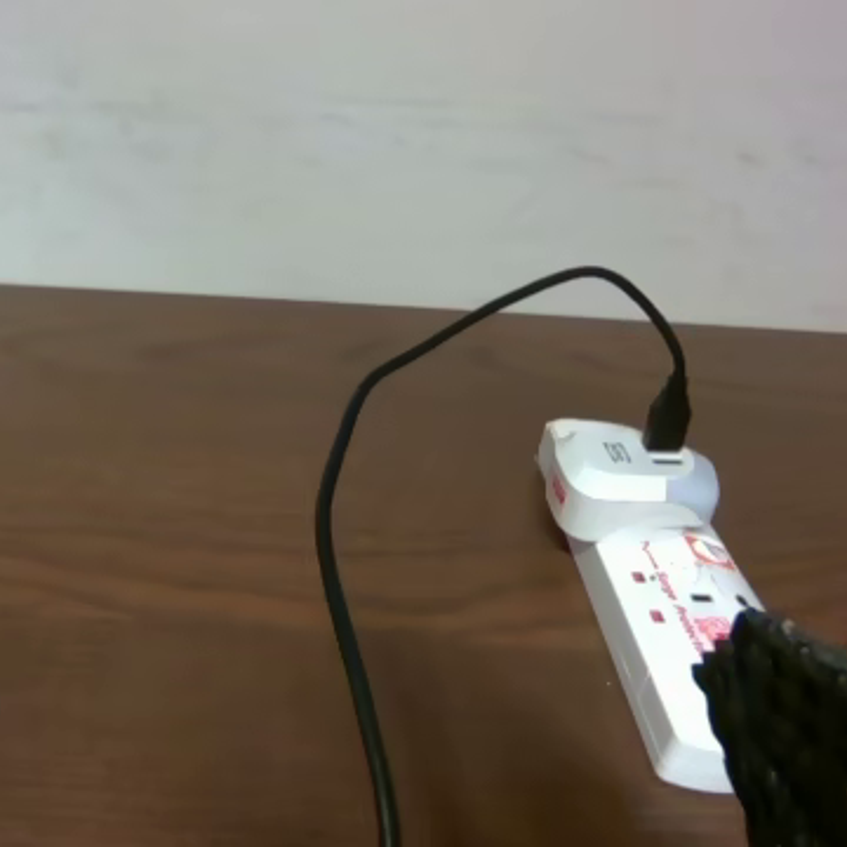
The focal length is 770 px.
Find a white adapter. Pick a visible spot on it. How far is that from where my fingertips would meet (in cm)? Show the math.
Where the fingertips would meet: at (311, 700), depth ≈ 9.5 cm
White adapter: at (631, 497), depth ≈ 34.9 cm
Forward = object depth - fingertip depth = 34.9 - 9.5 = 25.4 cm
Right of the fingertips ≈ 14.6 cm
Down from the fingertips ≈ 0.1 cm
Straight-line distance = √(forward² + right² + down²) = √(25.4² + 14.6² + 0.1²) = 29.3 cm
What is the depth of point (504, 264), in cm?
59.4
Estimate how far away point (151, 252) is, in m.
0.60
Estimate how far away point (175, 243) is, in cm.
59.5
